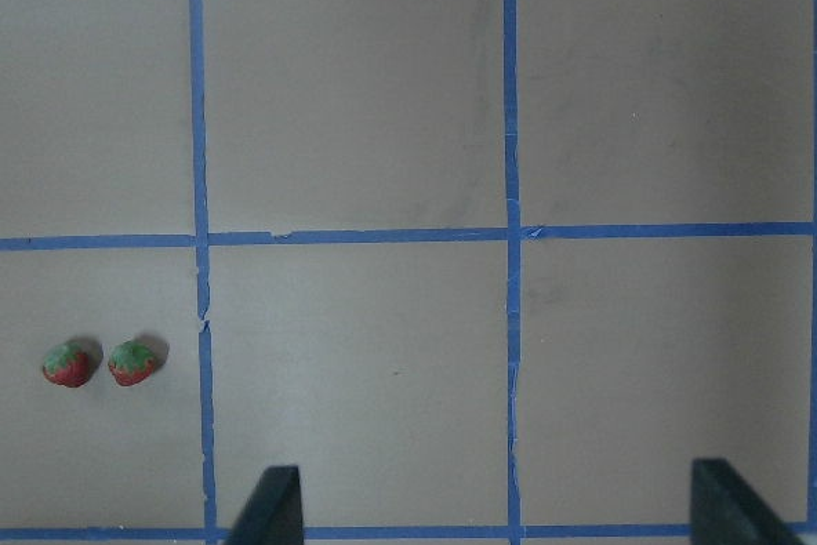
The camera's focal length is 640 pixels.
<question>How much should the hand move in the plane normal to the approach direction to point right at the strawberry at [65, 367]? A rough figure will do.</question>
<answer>left by 30 cm, then down by 7 cm</answer>
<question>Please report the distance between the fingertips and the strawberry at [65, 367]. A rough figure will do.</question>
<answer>44 cm</answer>
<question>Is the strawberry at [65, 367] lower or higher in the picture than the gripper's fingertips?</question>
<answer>higher</answer>
